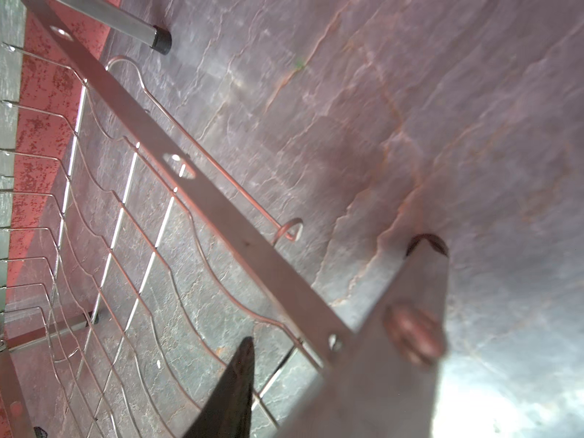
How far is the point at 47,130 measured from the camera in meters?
0.314

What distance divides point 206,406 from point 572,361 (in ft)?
0.413

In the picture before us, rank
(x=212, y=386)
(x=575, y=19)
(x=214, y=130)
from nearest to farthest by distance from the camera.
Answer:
(x=575, y=19) < (x=214, y=130) < (x=212, y=386)

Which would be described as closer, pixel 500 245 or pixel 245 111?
pixel 500 245

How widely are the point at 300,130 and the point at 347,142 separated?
0.029 m

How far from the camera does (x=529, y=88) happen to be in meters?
0.088

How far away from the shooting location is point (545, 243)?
9.0 cm

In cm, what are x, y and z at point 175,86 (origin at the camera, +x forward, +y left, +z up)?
(19.2, 9.3, 9.8)

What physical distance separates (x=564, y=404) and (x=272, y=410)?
5.86 inches

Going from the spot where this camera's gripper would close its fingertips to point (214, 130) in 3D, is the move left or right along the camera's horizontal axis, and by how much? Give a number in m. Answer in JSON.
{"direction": "left", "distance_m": 0.055}

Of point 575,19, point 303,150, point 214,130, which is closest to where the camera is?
point 575,19

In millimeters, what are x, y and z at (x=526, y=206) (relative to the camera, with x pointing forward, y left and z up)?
(91, -87, 5)

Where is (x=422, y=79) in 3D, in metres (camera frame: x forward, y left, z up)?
(0.104, -0.056, 0.056)

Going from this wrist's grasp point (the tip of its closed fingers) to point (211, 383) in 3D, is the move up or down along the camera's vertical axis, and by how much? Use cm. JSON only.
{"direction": "down", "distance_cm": 7.6}

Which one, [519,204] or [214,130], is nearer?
[519,204]

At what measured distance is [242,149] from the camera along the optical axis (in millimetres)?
161

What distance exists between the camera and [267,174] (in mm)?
152

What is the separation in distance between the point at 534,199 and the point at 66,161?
463mm

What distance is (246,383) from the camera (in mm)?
78

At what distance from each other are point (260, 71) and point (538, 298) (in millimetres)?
167

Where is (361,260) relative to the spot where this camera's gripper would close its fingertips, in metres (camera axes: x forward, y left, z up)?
(0.030, -0.036, 0.029)

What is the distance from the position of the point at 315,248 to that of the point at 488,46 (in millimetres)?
109

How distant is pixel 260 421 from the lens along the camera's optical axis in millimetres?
176

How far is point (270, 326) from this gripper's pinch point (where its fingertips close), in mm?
71

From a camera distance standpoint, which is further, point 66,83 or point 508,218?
point 66,83

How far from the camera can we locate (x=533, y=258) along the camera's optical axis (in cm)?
9.2

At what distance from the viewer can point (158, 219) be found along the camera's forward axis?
8.70 inches
